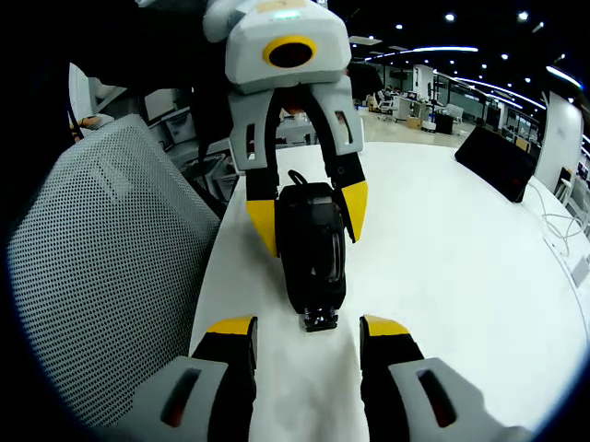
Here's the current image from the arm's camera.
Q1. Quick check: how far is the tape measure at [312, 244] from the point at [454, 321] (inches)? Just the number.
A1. 6

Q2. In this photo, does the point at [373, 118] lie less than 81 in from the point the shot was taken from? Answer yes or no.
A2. no

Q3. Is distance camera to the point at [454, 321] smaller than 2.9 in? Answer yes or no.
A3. no

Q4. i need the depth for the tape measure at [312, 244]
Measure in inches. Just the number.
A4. 5

